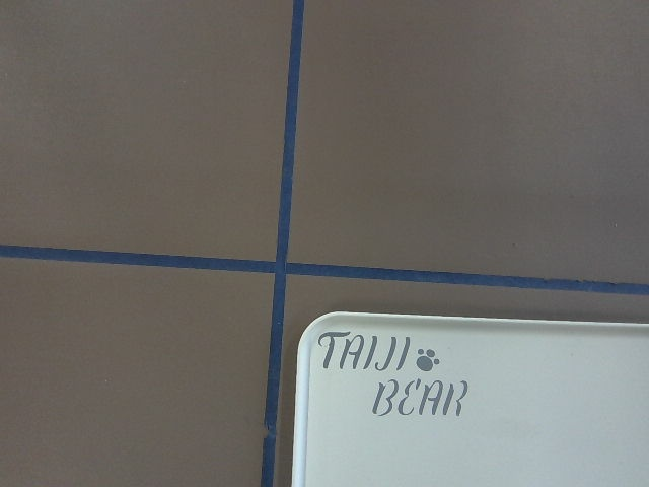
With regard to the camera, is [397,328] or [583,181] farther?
[583,181]

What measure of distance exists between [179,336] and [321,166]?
18.9 cm

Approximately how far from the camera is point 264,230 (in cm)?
40.8

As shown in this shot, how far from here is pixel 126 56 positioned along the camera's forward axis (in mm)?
416

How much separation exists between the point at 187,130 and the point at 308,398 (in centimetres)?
25.2

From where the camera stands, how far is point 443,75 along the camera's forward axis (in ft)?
1.422

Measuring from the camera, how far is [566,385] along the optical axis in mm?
409

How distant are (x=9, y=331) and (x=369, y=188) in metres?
0.323

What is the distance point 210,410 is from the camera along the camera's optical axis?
0.388 meters

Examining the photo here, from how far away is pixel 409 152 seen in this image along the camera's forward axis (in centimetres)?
42.4

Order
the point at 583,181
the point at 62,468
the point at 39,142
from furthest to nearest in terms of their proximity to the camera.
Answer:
the point at 583,181
the point at 39,142
the point at 62,468

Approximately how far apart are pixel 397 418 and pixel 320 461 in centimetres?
7.2

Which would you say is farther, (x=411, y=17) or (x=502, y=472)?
(x=411, y=17)

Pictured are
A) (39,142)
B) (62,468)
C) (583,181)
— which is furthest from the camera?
(583,181)

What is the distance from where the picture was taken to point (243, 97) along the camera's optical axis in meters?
0.419

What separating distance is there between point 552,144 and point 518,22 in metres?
0.121

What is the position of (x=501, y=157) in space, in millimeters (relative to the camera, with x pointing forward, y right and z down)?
(429, 160, -80)

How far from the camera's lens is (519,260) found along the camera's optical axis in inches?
16.54

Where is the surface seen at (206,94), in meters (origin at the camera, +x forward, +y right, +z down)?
(0.417, -0.105, -0.134)

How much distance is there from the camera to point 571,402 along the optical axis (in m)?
0.408

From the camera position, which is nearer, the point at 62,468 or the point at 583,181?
the point at 62,468

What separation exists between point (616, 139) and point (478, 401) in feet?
0.898

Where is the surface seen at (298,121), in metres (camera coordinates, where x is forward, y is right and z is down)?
(0.420, -0.023, -0.111)
